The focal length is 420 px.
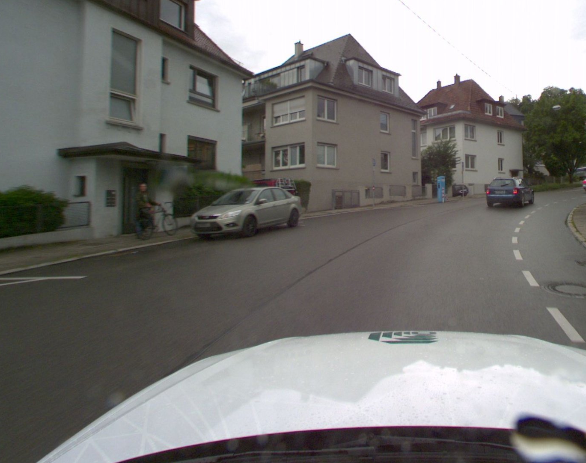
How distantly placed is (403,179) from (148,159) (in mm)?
21760

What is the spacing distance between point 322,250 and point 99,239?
8030mm

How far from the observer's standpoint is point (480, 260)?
7.16m

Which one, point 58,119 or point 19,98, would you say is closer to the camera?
point 19,98

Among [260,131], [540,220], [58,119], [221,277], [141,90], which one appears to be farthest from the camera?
[260,131]

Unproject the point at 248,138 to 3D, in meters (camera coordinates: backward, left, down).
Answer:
(-33.72, 3.18, -7.25)

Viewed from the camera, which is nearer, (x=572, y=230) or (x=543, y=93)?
(x=572, y=230)

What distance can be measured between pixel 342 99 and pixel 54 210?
1885 centimetres

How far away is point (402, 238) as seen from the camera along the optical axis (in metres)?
9.92

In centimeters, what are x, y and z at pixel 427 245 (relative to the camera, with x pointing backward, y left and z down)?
(-881, -297, 35)

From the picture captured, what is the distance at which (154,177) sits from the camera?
626 inches

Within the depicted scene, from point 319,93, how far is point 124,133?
45.5 feet

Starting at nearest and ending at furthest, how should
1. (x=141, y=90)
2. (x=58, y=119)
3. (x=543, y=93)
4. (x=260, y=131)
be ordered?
(x=58, y=119) < (x=141, y=90) < (x=260, y=131) < (x=543, y=93)

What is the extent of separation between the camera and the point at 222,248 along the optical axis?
1086 centimetres

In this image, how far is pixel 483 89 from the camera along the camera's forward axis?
41.7 metres

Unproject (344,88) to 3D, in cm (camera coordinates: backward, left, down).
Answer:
(-2686, -345, -936)

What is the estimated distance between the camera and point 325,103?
2678cm

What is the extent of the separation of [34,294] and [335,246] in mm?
5119

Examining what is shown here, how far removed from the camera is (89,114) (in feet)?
47.8

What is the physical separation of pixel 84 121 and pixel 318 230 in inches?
312

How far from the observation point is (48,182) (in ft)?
46.4

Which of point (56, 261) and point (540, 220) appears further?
point (540, 220)

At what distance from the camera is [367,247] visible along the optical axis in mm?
8956
